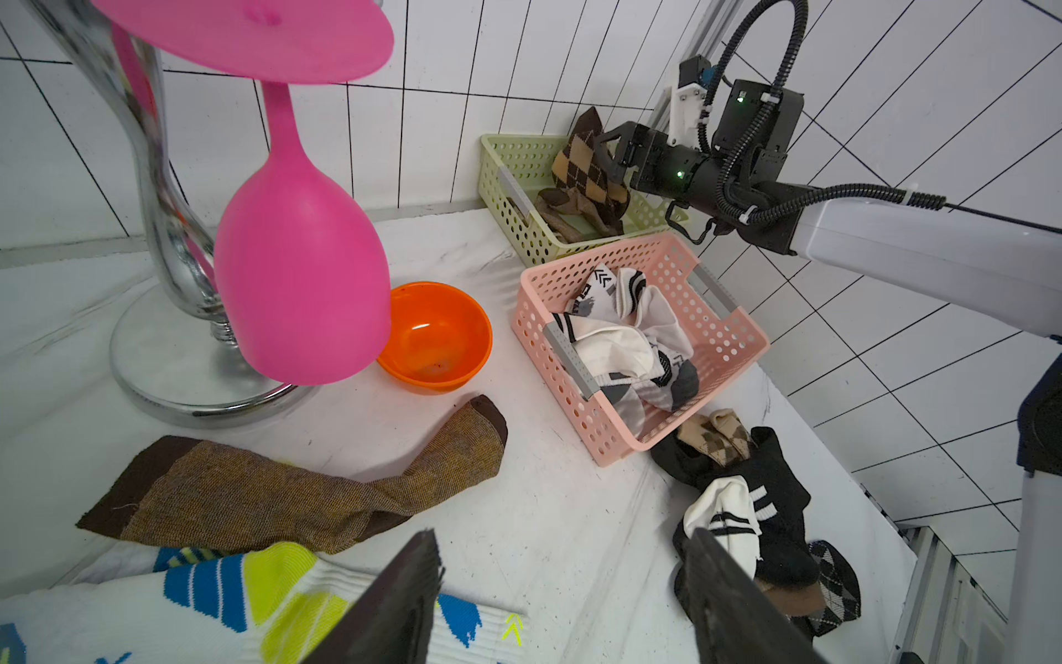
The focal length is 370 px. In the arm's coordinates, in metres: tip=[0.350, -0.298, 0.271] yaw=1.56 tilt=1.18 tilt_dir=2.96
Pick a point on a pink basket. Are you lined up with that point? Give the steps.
Pink basket: at (597, 438)
Spot straight below the gripper: (424, 616)
Offset right in the picture ≈ 0.138 m
Offset up in the picture ≈ 0.138 m
Picture right, in the arm's axes = (cos(yaw), sin(yaw)) = (cos(1.56), sin(1.56)) = (0.011, 1.000)
Picture up, in the arm's axes = (-sin(yaw), cos(yaw)) = (-1.000, 0.011)
Move = offset right × picture right + offset up × picture up = 0.138 × (0.011, 1.000) + 0.138 × (-1.000, 0.011) = (-0.136, 0.140) m
Target = tip + move = (0.350, -0.298) + (-0.136, 0.140) = (0.214, -0.158) m
Distance to move = √((-0.136)² + 0.140²) = 0.195 m
Lined up (within 0.02 m)? 0.195 ≥ 0.02, so no
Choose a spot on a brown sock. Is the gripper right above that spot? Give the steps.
Brown sock: at (288, 493)
Spot straight below the gripper: (424, 616)
Offset right in the picture ≈ -0.108 m
Offset up in the picture ≈ 0.060 m
Picture right, in the arm's axes = (cos(yaw), sin(yaw)) = (cos(1.56), sin(1.56)) = (0.011, 1.000)
Picture up, in the arm's axes = (-sin(yaw), cos(yaw)) = (-1.000, 0.011)
Move = offset right × picture right + offset up × picture up = -0.108 × (0.011, 1.000) + 0.060 × (-1.000, 0.011) = (-0.061, -0.107) m
Target = tip + move = (0.350, -0.298) + (-0.061, -0.107) = (0.289, -0.405) m
Distance to move = √((-0.061)² + (-0.107)²) = 0.123 m
Lined up (within 0.02 m)? 0.123 ≥ 0.02, so no
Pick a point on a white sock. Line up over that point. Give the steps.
White sock: at (276, 585)
Spot straight below the gripper: (424, 616)
Offset right in the picture ≈ -0.098 m
Offset up in the picture ≈ 0.012 m
Picture right, in the arm's axes = (cos(yaw), sin(yaw)) = (cos(1.56), sin(1.56)) = (0.011, 1.000)
Picture up, in the arm's axes = (-sin(yaw), cos(yaw)) = (-1.000, 0.011)
Move = offset right × picture right + offset up × picture up = -0.098 × (0.011, 1.000) + 0.012 × (-1.000, 0.011) = (-0.013, -0.098) m
Target = tip + move = (0.350, -0.298) + (-0.013, -0.098) = (0.337, -0.396) m
Distance to move = √((-0.013)² + (-0.098)²) = 0.099 m
Lined up before moving (within 0.02 m)? 0.099 ≥ 0.02, so no
